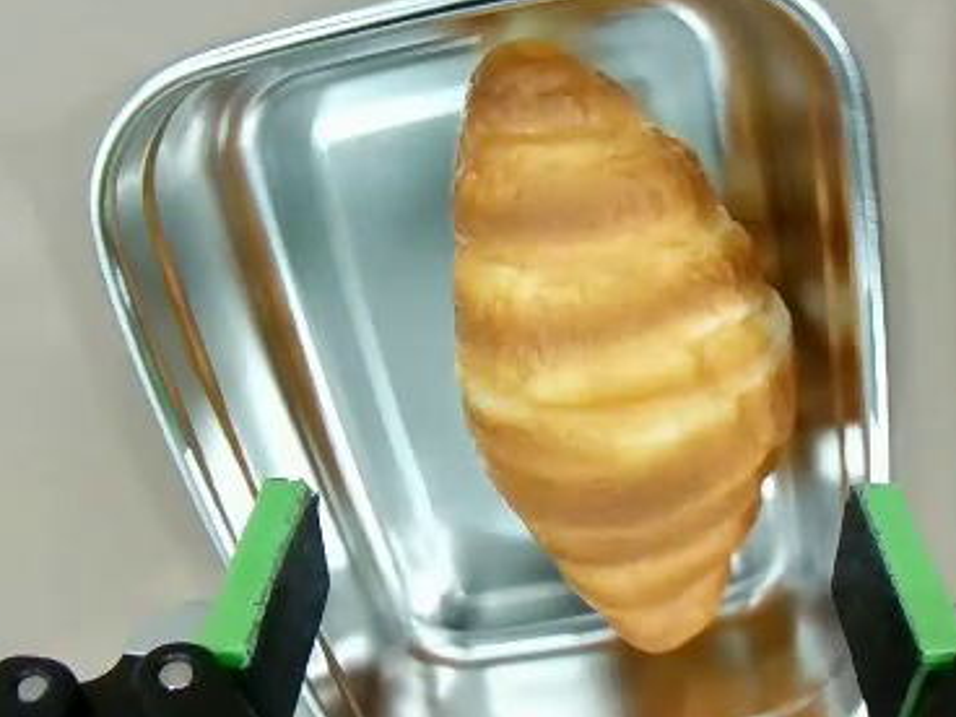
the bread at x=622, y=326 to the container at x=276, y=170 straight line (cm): 8
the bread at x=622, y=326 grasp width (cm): 6
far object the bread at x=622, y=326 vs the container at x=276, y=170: container
